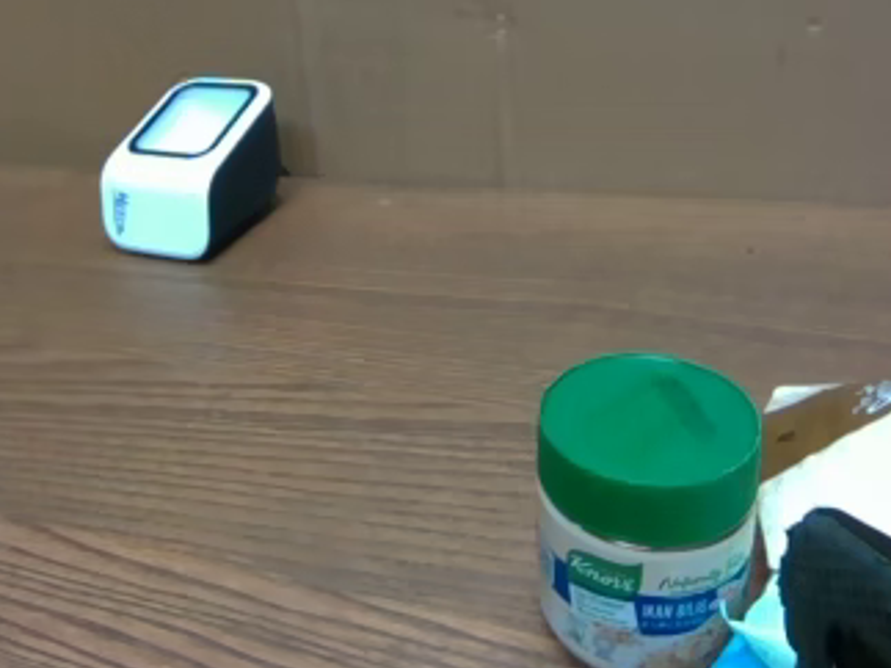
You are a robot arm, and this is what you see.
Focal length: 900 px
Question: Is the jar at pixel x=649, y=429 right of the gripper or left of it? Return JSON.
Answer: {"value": "right"}

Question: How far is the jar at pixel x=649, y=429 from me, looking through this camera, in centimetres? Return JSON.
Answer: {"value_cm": 26.4}

